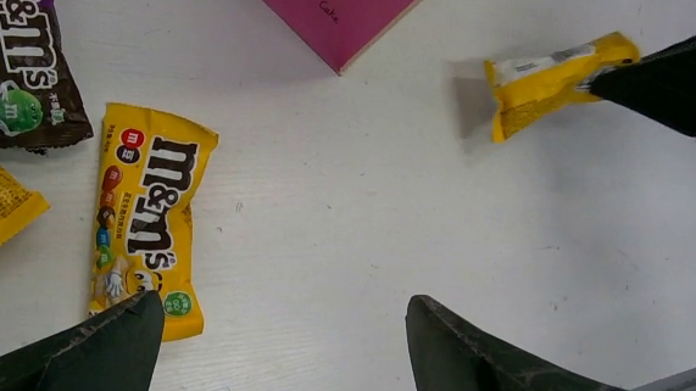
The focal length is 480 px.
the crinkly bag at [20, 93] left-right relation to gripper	Left
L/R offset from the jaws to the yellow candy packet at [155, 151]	3.0in to the left
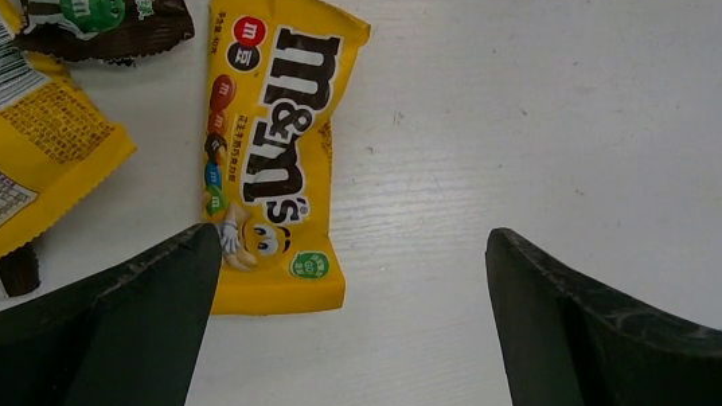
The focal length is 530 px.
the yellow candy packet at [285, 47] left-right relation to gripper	Left
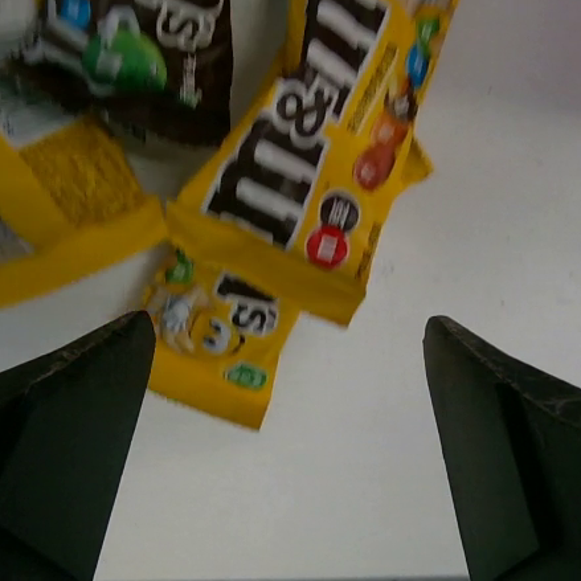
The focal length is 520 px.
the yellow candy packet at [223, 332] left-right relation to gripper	Left
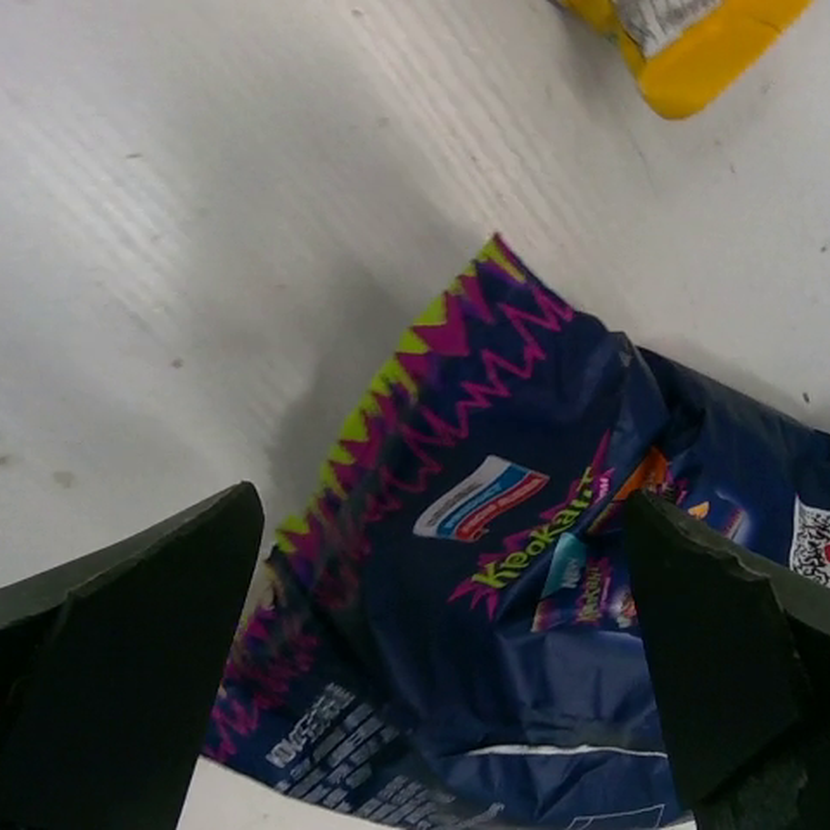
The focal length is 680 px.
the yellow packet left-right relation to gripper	Right
